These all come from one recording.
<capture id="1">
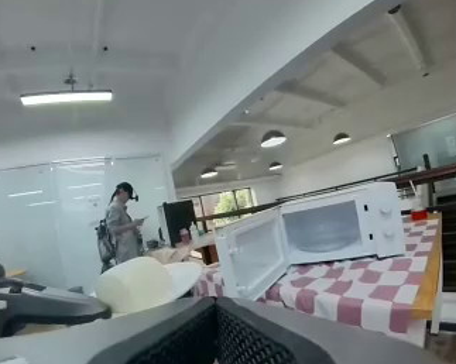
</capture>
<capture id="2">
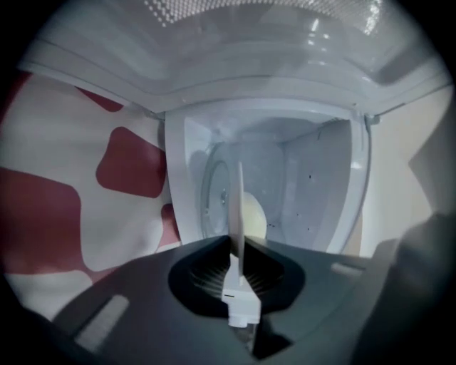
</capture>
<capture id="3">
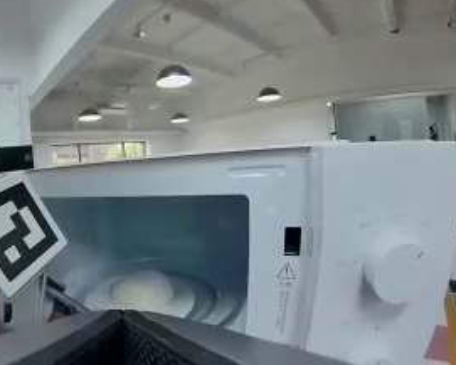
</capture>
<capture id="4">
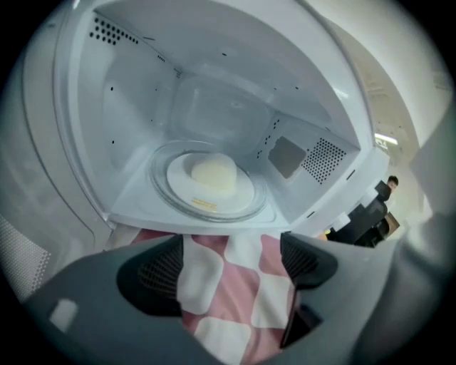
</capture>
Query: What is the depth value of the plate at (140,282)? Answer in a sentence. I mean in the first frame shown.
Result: The plate at (140,282) sits about 19 centimeters away.
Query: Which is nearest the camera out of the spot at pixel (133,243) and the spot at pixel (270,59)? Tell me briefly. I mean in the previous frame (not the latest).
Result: The spot at pixel (133,243).
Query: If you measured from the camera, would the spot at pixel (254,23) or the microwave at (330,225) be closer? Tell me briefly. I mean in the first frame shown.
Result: The microwave at (330,225).
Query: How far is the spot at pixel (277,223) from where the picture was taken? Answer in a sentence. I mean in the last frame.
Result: Its depth is about 18 centimeters.
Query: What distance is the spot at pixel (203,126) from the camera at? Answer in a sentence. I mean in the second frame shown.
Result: That's 13 centimeters.
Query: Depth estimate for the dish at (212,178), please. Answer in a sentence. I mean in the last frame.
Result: The dish at (212,178) sits about 17 centimeters away.
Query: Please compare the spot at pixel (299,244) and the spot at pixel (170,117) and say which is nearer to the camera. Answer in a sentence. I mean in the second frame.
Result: The closer one is the spot at pixel (170,117).
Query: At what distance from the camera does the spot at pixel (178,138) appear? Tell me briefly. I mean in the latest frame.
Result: Somewhere near 28 centimeters.
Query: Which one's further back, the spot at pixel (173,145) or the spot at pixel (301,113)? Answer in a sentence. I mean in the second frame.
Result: The spot at pixel (173,145) is more distant.
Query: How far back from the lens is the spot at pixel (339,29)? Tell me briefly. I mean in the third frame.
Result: Looks like 513 centimeters.
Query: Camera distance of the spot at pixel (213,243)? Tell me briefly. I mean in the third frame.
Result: 46 centimeters from the camera.
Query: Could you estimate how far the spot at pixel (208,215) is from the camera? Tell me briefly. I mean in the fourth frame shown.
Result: 15 centimeters or so.
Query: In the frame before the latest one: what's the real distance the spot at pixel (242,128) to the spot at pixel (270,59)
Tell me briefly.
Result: roughly 167 centimeters
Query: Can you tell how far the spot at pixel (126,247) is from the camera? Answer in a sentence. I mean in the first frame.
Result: The spot at pixel (126,247) sits about 201 centimeters away.
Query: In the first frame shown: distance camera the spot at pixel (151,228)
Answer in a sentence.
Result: I'd say 373 centimeters.
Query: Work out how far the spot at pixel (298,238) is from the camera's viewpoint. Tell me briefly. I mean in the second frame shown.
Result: 23 centimeters from the camera.
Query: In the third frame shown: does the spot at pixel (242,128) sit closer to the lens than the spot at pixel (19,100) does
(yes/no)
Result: no
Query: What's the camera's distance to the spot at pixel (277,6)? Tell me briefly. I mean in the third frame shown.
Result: Roughly 420 centimeters.
